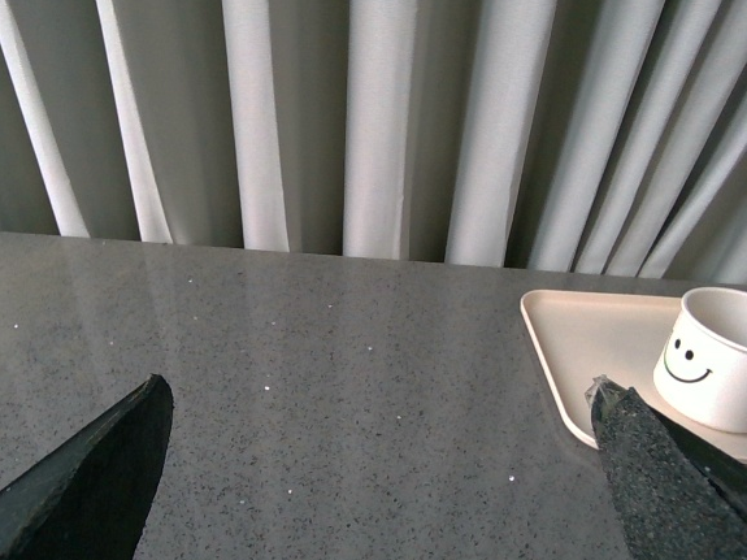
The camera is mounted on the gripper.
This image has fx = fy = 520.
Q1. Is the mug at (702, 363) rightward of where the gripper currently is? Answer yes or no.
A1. yes

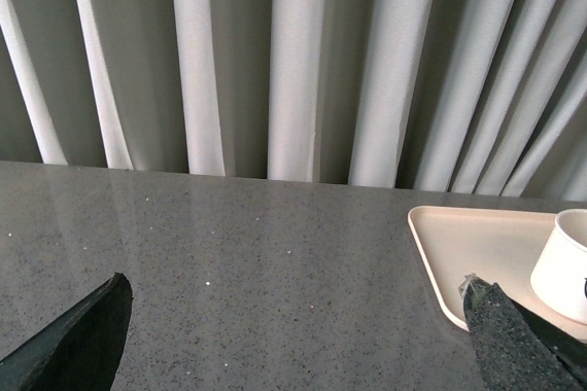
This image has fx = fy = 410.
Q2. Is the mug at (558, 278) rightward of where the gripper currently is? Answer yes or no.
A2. yes

